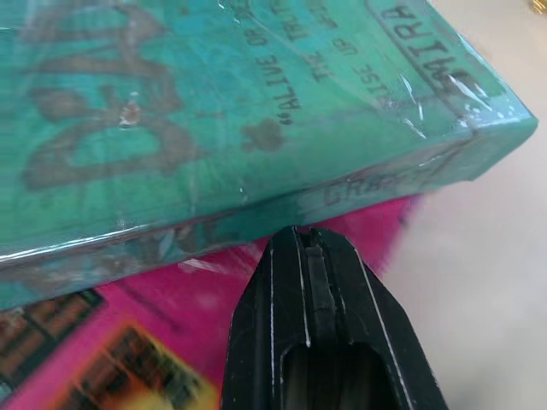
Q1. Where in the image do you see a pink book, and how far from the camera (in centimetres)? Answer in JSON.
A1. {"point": [128, 342], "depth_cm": 9.0}

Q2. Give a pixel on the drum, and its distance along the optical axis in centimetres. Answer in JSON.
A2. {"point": null, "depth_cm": null}

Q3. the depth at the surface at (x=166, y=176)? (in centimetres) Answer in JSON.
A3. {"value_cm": 8.1}

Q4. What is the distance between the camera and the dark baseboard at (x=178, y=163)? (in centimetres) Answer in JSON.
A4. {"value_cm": null}

